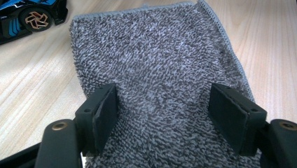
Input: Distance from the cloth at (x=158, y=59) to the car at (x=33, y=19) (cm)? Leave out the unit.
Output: 11.5
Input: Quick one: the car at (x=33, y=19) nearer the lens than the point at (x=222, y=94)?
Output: No.
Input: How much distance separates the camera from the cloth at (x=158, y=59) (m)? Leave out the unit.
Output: 0.113
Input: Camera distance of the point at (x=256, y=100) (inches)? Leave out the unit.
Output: 5.0
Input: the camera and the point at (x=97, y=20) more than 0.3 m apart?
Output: No.
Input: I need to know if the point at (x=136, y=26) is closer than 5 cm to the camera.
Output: No.
